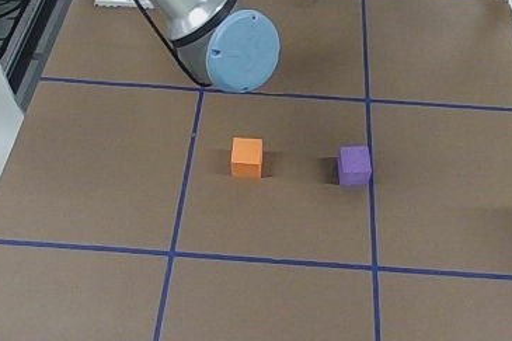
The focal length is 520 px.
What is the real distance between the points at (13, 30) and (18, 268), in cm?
161.8
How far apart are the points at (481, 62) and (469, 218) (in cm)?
43.4
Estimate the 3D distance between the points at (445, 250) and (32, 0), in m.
2.19
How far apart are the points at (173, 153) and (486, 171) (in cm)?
68.3
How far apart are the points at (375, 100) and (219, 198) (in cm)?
43.8
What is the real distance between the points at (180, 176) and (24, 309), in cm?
37.9
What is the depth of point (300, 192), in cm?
109.4
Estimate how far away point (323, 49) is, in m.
1.32
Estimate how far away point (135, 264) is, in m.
1.00
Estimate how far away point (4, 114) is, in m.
1.55
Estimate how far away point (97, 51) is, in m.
1.32
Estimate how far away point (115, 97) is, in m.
1.23
